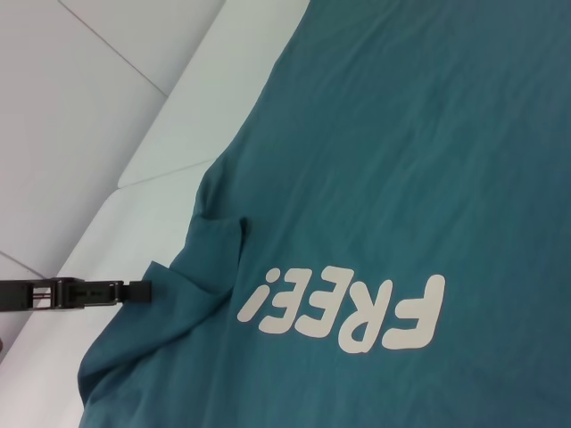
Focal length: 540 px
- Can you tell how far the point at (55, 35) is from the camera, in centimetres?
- 89.9cm from the camera.
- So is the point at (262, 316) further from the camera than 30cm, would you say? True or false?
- true
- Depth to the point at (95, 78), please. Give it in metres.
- It's roughly 0.941m from the lens.
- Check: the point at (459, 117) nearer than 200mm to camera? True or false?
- false
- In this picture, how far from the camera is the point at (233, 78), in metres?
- Roughly 0.811m.
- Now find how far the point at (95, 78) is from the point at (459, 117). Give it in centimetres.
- I get 73.6cm.
